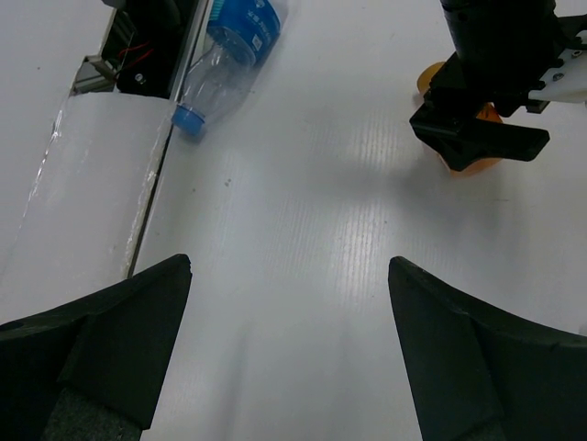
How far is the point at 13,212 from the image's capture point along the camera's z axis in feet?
1.382

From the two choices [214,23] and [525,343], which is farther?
[214,23]

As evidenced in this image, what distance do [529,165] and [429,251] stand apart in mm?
144

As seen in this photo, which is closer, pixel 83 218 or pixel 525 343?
pixel 525 343

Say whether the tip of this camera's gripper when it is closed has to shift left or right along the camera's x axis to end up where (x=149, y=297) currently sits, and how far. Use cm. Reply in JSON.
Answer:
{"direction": "left", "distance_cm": 4.1}

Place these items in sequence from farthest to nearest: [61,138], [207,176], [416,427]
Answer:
[61,138] > [207,176] > [416,427]

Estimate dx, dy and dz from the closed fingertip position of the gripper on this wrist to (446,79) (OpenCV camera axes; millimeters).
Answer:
(117, -125, 126)

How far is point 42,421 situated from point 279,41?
46.2 cm

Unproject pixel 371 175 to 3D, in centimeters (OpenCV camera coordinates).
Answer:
(7.6, -4.6, 39.4)

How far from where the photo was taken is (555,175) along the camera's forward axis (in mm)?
375

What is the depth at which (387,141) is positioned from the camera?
0.403 meters

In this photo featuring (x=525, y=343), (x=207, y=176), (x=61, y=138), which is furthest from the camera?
(x=61, y=138)

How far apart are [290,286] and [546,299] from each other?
25.1 cm

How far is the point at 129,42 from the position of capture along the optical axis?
46.1 centimetres

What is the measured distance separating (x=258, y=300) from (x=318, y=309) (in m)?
0.063

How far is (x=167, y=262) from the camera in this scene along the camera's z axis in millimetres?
132

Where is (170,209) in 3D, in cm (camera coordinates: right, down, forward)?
(-14.9, -1.0, 40.7)

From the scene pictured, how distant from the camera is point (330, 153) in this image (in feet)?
1.330

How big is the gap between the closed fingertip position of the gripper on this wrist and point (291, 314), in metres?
0.230

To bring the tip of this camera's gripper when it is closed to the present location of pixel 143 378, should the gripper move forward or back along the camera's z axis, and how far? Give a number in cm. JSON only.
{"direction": "back", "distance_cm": 4.2}

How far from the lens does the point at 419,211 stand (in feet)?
1.245

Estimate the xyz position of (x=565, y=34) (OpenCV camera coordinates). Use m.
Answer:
(0.170, -0.118, 0.230)

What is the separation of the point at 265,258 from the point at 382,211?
134 millimetres

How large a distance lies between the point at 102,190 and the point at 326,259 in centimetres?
27.1

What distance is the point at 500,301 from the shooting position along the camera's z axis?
1.147ft

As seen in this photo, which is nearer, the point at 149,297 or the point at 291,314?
the point at 149,297

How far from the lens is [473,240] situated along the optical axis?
36.7 centimetres
